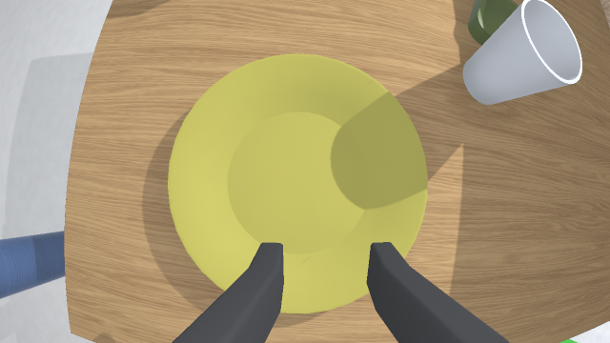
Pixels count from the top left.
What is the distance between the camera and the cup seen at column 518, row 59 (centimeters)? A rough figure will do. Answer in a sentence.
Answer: In this image, the depth of the cup seen at column 518, row 59 is roughly 17 cm.
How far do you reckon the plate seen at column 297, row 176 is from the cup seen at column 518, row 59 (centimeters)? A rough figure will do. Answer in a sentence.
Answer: The distance separating the plate seen at column 297, row 176 and the cup seen at column 518, row 59 is roughly 20 cm.
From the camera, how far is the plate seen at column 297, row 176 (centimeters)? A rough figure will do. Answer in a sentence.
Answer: In camera coordinates, the plate seen at column 297, row 176 has a depth of 24 cm.
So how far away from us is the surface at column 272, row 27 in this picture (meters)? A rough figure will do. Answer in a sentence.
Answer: The surface at column 272, row 27 has a depth from the camera of 0.25 m.
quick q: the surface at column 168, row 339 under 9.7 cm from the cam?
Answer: No.
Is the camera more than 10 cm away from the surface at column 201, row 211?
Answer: Yes.
